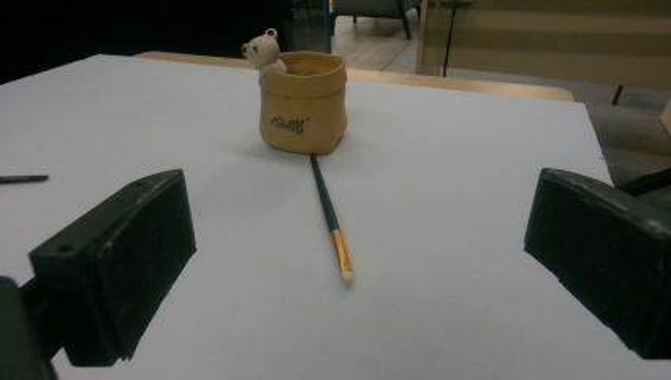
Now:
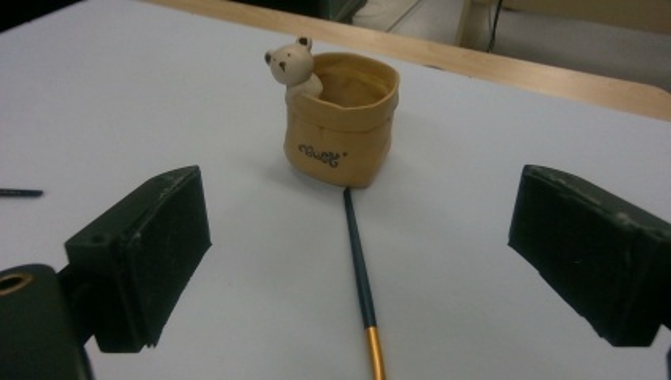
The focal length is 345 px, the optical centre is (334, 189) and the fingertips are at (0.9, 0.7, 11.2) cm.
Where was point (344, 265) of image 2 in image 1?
[313, 208]
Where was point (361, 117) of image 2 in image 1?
[318, 83]
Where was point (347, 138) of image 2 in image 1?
[308, 104]
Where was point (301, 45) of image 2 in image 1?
[269, 35]
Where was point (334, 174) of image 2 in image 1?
[301, 142]
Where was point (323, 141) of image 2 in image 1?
[290, 110]
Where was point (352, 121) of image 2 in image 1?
[311, 87]
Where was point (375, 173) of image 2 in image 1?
[336, 143]
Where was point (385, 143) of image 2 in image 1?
[340, 112]
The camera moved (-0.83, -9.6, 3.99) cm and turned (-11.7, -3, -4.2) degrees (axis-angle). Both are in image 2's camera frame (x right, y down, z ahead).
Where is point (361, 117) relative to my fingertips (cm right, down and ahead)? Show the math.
Same point in image 1: (318, 83)
Lens distortion: small
Corrected for the turn = (318, 83) rotated by (11.7, 3, 4.2) degrees = (347, -1)
Disparity in y = -1 − 117 = -118 px
Pixels from centre = -1 − 189 = -190 px
Depth = (focal length × move down − pixels from centre × move ahead) ÷ disparity = (345 × (-9.6) − (-190) × 3.99) ÷ (-118) = (-3312 − (-758.1)) ÷ (-118) = -2553.9 ÷ (-118) = 21.6 cm
Right of the camera = (x − centre x) × depth ÷ focal length = (361 − 334) × 21.6 ÷ 345 = 1.7 cm
Down from the camera = (y − centre y) × depth ÷ focal length = (117 − 189) × 21.6 ÷ 345 = -4.5 cm
From the fingertips = (right, down, depth) − fingertips = (1.7, -4.5, 21.6) − (0.9, 0.7, 11.2) = (0.8, -5.2, 10.4) cm
Between the fingers? no
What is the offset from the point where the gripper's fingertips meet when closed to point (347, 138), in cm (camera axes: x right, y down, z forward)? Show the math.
Same point in image 1: (308, 104)
Lens distortion: small
Corrected for the turn = (308, 104) rotated by (11.7, 3, 4.2) degrees = (334, 23)
Disparity in y = 23 − 138 = -115 px
Pixels from centre = 23 − 189 = -166 px
Depth = (focal length × move down − pixels from centre × move ahead) ÷ disparity = (345 × (-9.6) − (-166) × 3.99) ÷ (-115) = (-3312 − (-662.34)) ÷ (-115) = -2649.66 ÷ (-115) = 23.0 cm
Right of the camera = (x − centre x) × depth ÷ focal length = (347 − 334) × 23.0 ÷ 345 = 0.9 cm
Down from the camera = (y − centre y) × depth ÷ focal length = (138 − 189) × 23.0 ÷ 345 = -3.4 cm
From the fingertips = (right, down, depth) − fingertips = (0.9, -3.4, 23.0) − (0.9, 0.7, 11.2) = (0.0, -4.1, 11.8) cm
Between the fingers? no
